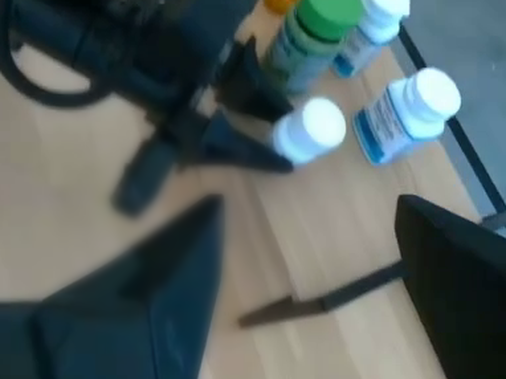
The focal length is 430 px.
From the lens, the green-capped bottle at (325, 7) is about 28.8 centimeters away.
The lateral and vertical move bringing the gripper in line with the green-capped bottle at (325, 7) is 3.3 centimeters to the right and 4.2 centimeters up.
